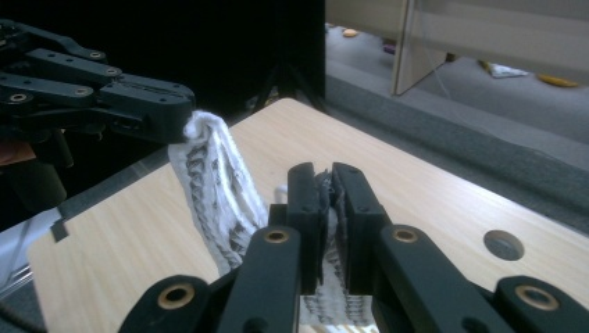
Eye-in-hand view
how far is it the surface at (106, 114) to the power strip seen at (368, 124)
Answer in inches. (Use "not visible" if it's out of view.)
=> not visible
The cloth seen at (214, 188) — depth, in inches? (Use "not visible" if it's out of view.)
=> 4.5
